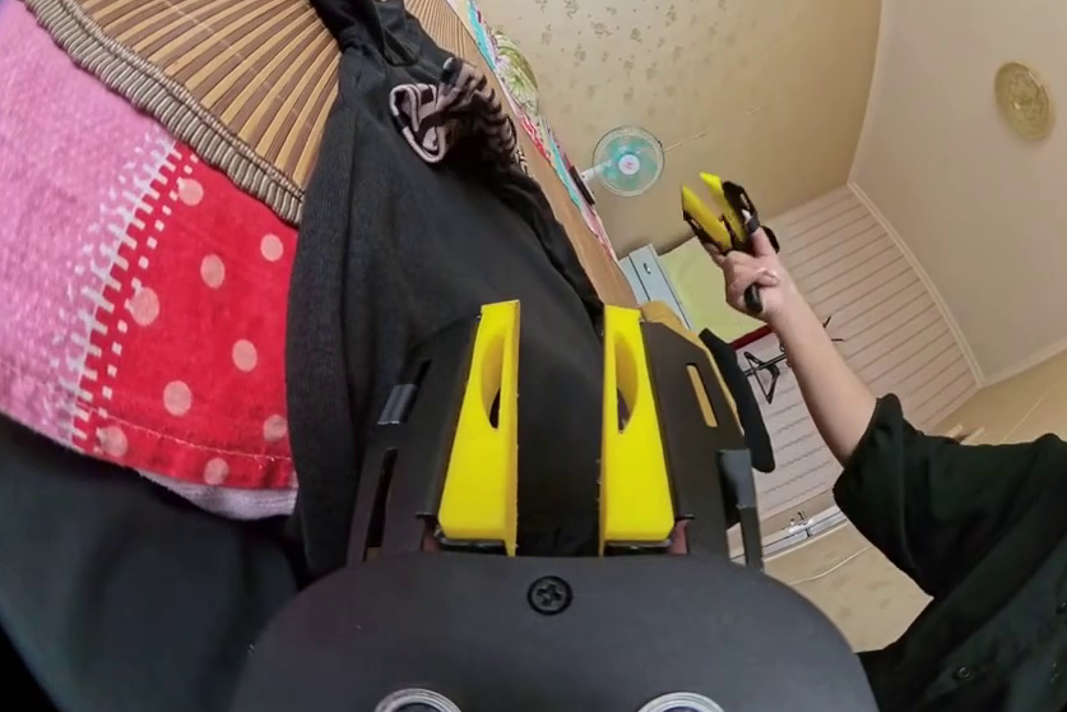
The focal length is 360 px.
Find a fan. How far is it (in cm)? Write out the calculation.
Location: (626, 160)
Edges: (597, 146), (658, 177)
Apparent span = sqrt((658 - 597)^2 + (177 - 146)^2) = 68 px
True span ≈ 39.7 cm
Depth = focal length * true span / apparent span = 360 * 39.7 / 68 = 210.2 cm
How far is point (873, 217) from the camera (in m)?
2.77
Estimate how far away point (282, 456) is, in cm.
9.7
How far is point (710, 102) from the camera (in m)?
2.08
